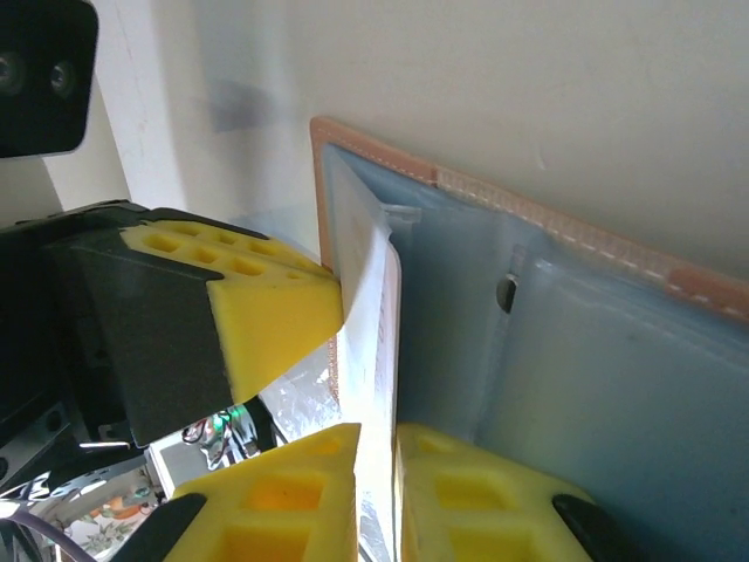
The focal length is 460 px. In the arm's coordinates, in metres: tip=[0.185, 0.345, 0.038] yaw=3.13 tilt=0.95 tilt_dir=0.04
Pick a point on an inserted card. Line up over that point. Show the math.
Inserted card: pixel (372, 305)
Where the gripper would land: (455, 401)
Gap right in the image ≈ -0.022 m
Gap up in the image ≈ 0.018 m
Image right, in the arm's axes = (cos(yaw), sin(yaw)) = (cos(3.13), sin(3.13)) = (-1.000, 0.012)
Image up, in the arm's axes = (-sin(yaw), cos(yaw)) = (-0.012, -1.000)
Move = gap right × image right + gap up × image up = -0.022 × (-1.000, 0.012) + 0.018 × (-0.012, -1.000) = (0.022, -0.018) m
Goal = tip + move = (0.185, 0.345) + (0.022, -0.018) = (0.207, 0.327) m
Length of the move = √(0.022² + (-0.018)²) = 0.028 m
Lined up before moving (within 0.02 m)? 0.028 ≥ 0.02, so no
